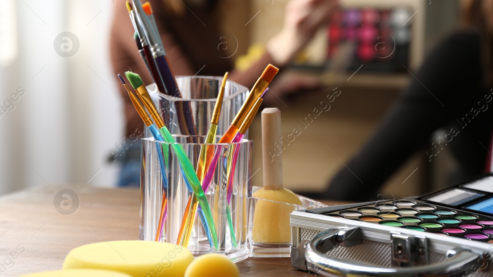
Estimate the actual length of the blurred makeup palette on shelf located at 363,41.
Answer:
about 266 mm
Find the depth of the clear glass brush holder located at 206,213.
Answer:
about 663 mm
How far into the scene is the yellow sponge wedge located at 138,264, counting from the camera?
Answer:
about 584 mm
Out of the paint brush located at 180,156 and the blurred makeup palette on shelf located at 363,41, which one is the farther away?
Answer:
the blurred makeup palette on shelf
I need the actual distance from the blurred makeup palette on shelf located at 363,41 to the eyeshadow palette located at 491,209, not the on-screen one.
Answer:
about 1328 mm
